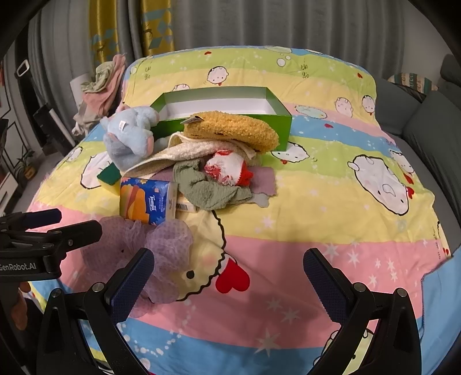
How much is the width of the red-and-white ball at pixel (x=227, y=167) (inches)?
roughly 2.0 in
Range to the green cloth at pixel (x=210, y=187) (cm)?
The depth is 20.2 cm.
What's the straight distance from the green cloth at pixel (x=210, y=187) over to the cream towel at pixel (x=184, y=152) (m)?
I get 0.051 m.
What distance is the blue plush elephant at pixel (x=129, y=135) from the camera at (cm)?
Close to 17.3 cm.
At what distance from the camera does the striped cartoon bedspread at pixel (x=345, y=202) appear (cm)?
About 21.7 cm.
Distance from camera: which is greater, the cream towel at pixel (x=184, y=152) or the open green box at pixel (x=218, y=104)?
That's the open green box.
